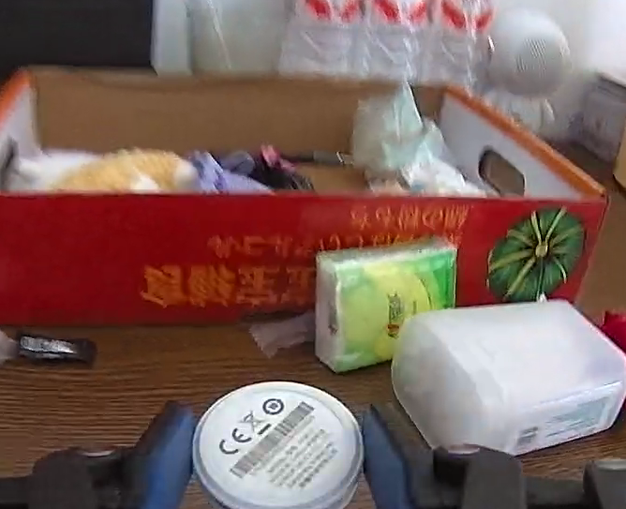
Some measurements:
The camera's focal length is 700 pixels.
(1) Let me know the depth of the spot at pixel (368, 367).
Solution: 31.7cm
(2) Can you tell how far the spot at pixel (20, 315) is from the camera?
Solution: 30.8cm
(3) between the spot at pixel (386, 468) and the spot at pixel (111, 199) which is further from camera
Solution: the spot at pixel (111, 199)
(4) The spot at pixel (395, 102) is how far from the camera?
Solution: 49.1cm
(5) Using depth, how far is the spot at pixel (395, 102) from the spot at pixel (111, 199)?
Solution: 26.3cm
(6) How far away does the spot at pixel (20, 245) sit from the point where this was shot?
Solution: 28.9cm
(7) Depth of the spot at pixel (285, 332) from the viewer?
Solution: 33.0cm
(8) For the log: distance between the spot at pixel (368, 367) and the spot at pixel (285, 332)?
Solution: 4.3cm
